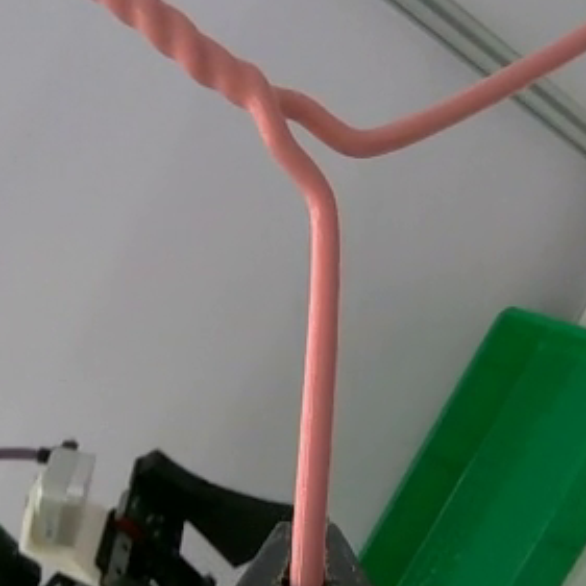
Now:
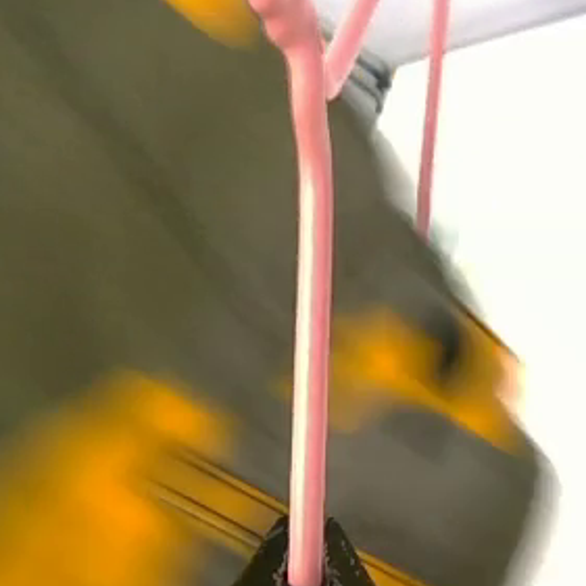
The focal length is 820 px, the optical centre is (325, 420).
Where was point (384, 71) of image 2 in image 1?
out of view
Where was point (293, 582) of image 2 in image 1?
on the gripper
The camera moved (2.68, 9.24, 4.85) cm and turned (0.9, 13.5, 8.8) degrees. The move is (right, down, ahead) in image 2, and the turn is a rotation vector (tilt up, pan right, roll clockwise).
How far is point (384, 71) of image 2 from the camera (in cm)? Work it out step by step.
Same point in image 1: out of view, so can't triangulate
Estimated depth ≈ 90.5 cm
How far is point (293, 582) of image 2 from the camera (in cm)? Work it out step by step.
Same point in image 1: it moves with the camera, so can't triangulate
Estimated depth ≈ 11.1 cm
